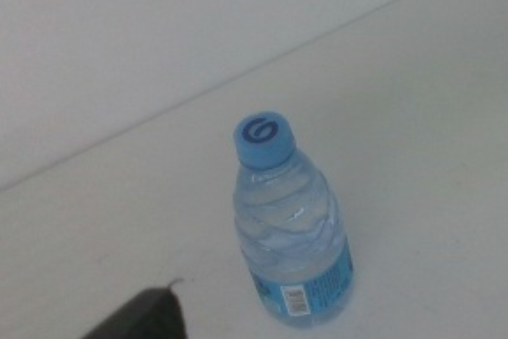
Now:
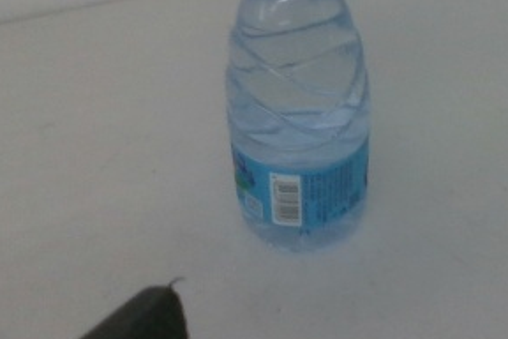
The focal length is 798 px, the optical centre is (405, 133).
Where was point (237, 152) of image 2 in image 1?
[255, 275]
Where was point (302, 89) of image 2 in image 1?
[292, 232]
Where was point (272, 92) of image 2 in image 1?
[272, 240]
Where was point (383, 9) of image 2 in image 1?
[341, 88]
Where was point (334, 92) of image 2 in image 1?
[315, 227]
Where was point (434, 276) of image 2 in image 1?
[414, 324]
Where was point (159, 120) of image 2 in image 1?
[184, 230]
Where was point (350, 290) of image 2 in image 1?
out of view
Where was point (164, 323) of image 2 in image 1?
on the gripper
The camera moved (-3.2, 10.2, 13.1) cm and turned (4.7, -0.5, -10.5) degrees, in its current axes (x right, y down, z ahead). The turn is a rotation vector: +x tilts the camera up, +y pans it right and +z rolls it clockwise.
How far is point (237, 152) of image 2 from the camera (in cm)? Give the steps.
Same point in image 1: (255, 275)
Lens distortion: small
Without the rotation = (255, 275) rotated by (-4.7, 0.5, 10.5) degrees = (230, 313)
Disparity in y = 313 - 152 = 161 px
Pixels from centre = 313 - 133 = 180 px
Depth = (focal length · move down - pixels from centre · move ahead) / disparity = (798 · 10.2 - 180 · 13.1) / 161 = (8139.6 - 2358) / 161 = 5781.6 / 161 = 35.9 cm
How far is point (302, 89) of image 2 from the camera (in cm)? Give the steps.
Same point in image 1: (292, 232)
Lens distortion: small
Without the rotation = (292, 232) rotated by (-4.7, 0.5, 10.5) degrees = (275, 277)
Disparity in y = 277 - 89 = 188 px
Pixels from centre = 277 - 133 = 144 px
Depth = (focal length · move down - pixels from centre · move ahead) / disparity = (798 · 10.2 - 144 · 13.1) / 188 = (8139.6 - 1886.4) / 188 = 6253.2 / 188 = 33.3 cm
